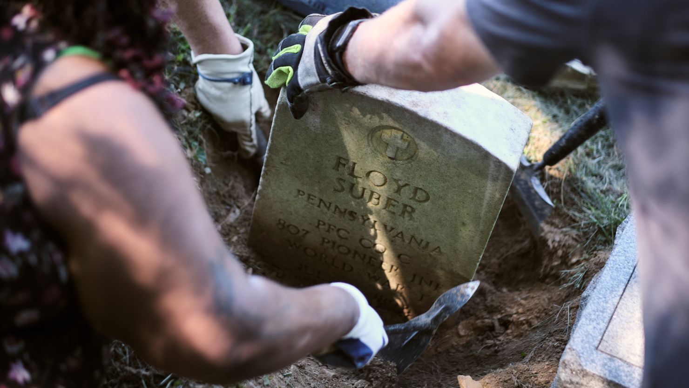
What's the range from the camera to the spot at (352, 187) (metres)? Round it. -> 1.02 m
Depth of the black and green work glove @ (315, 58) from the viewer (metres)? Round it. -> 0.86 m
The white glove @ (233, 93) — depth (metres)? Round it. -> 1.09 m
Find the depth of the flat stone marker @ (388, 188). [metres] Round it. -> 0.99 m
How far is the shovel @ (413, 330) from me, looking through this camera (metres)? Round it. -> 0.93 m
How far is the spot at (149, 263) from where the picture was taken (metres)? Round it. -> 0.57 m
For this image, determine the depth of the spot at (43, 70). [metres] Round it. -> 0.57 m
What distance is there between the flat stone marker @ (388, 188) and the shovel @ (413, 330) (metres)? Round it. -> 0.18 m
